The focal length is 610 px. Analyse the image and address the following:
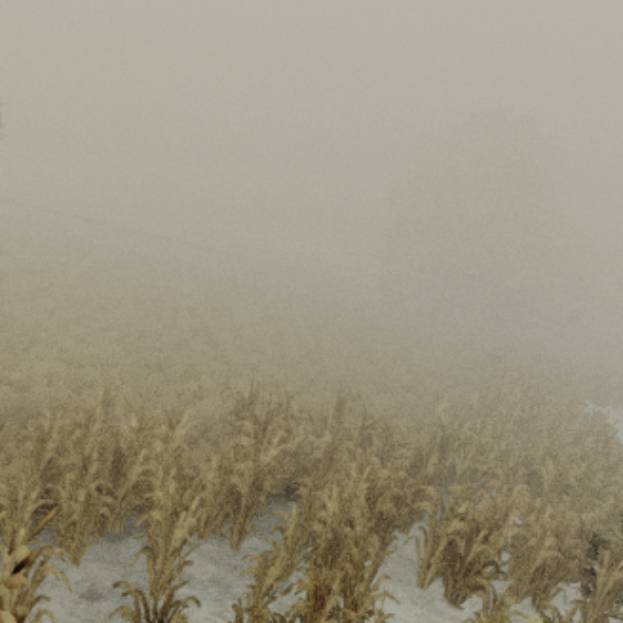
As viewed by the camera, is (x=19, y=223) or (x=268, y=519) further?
(x=19, y=223)

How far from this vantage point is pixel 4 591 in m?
5.97

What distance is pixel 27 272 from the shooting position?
23.6 m

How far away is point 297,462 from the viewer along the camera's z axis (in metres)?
12.0

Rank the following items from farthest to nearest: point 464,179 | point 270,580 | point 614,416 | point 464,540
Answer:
point 464,179
point 614,416
point 464,540
point 270,580

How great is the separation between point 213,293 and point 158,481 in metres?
25.1

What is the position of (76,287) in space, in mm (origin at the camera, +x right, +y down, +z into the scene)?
(-9079, -856, 23726)

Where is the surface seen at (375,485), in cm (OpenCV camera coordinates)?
(99, 273, 931)

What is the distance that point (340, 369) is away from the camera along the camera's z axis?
22.1m

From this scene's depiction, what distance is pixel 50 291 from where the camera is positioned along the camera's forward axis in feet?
69.4

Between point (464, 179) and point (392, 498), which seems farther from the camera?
point (464, 179)

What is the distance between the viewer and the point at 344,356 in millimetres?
24936

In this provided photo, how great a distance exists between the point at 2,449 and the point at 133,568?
338 cm

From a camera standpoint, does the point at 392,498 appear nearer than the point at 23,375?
Yes

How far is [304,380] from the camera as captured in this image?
1886 cm

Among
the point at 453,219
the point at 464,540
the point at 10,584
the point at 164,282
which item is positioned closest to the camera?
the point at 10,584

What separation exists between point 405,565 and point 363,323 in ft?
87.7

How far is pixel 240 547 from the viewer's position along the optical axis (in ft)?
30.4
